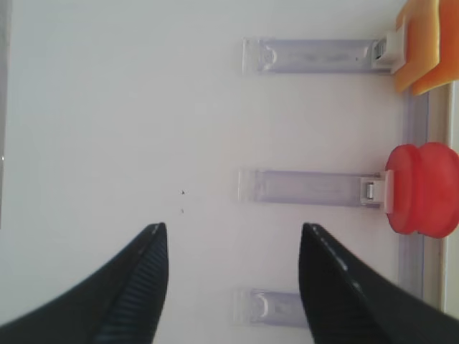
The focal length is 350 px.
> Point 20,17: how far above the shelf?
0.0 centimeters.
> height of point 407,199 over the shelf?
7.1 centimeters.
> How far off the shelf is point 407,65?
4.5 centimeters.
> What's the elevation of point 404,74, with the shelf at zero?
3.4 centimeters.
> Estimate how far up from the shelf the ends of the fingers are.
25.9 centimeters.
